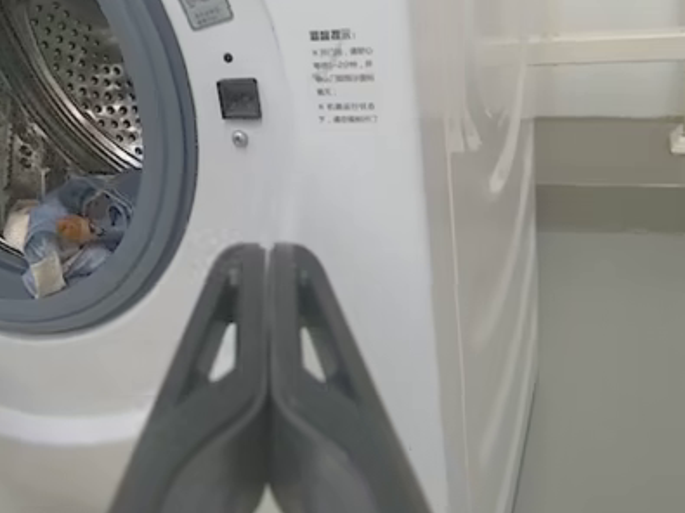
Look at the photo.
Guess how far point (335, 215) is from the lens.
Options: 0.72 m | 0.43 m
0.43 m

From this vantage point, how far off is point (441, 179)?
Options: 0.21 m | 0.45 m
0.45 m

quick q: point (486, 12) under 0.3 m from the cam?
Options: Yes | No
No

